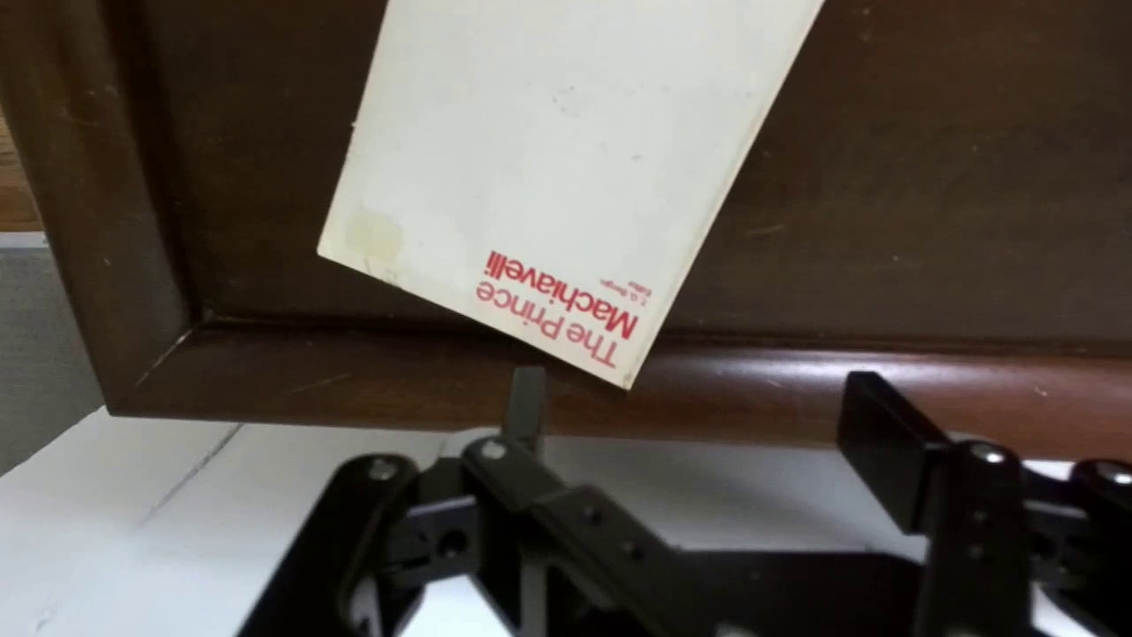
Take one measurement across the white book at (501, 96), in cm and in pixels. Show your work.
Real span ~ 12.8 cm
Endpoints: (377, 42), (726, 196)
Span in pixels = sqrt((726 - 377)**2 + (196 - 42)**2) = 381 px
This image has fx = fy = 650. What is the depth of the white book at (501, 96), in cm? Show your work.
Distance from the camera = focal length * real span / span in pixels = 650 * 12.8 / 381 = 21.8 cm
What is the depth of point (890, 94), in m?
0.215
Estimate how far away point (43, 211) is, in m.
0.229
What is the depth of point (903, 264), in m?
0.239
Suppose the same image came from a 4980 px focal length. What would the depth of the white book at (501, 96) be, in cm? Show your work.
Distance from the camera = focal length * real span / span in pixels = 4980 * 12.8 / 381 = 167.3 cm
